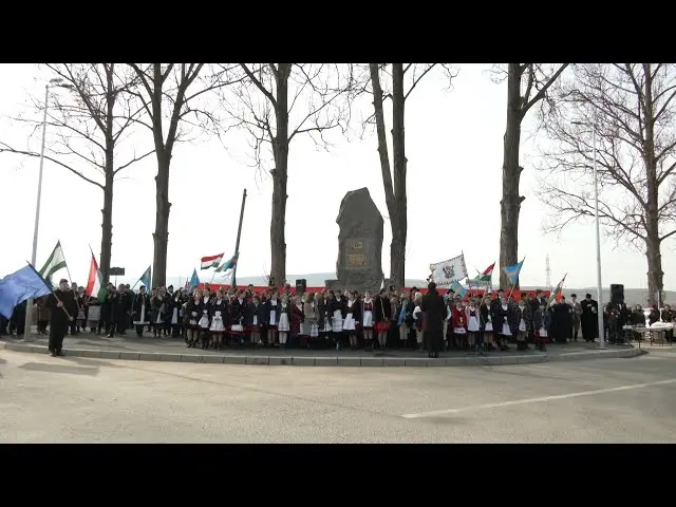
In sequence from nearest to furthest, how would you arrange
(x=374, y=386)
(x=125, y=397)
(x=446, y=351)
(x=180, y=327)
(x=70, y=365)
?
(x=125, y=397), (x=374, y=386), (x=70, y=365), (x=446, y=351), (x=180, y=327)

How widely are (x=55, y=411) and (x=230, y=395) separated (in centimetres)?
255

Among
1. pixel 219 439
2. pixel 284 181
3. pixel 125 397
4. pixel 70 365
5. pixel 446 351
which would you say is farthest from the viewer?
pixel 284 181

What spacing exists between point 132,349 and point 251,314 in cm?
341

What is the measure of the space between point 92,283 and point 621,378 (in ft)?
53.9

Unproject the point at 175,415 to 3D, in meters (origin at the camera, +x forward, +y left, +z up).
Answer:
(7.23, 2.13, -2.13)

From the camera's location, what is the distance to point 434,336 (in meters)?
14.2

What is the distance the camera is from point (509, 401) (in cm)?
859

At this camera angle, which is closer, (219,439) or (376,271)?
(219,439)

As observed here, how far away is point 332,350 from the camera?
16.0m

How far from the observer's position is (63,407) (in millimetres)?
7703

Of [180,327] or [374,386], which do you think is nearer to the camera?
[374,386]

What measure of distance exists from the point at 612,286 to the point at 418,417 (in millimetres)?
18174

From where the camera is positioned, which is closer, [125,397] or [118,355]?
[125,397]

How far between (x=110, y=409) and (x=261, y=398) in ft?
7.20

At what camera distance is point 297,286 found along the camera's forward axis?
2142 cm

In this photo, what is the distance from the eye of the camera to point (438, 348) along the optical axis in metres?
14.5

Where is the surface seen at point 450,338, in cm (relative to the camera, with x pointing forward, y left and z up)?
(1664, -339, -256)

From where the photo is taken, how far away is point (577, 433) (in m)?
6.56

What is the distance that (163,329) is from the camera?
2053 centimetres

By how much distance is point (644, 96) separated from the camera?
2950 centimetres

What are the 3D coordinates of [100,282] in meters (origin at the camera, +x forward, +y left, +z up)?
(19.53, 8.39, -1.03)

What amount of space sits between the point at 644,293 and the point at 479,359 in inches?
1056
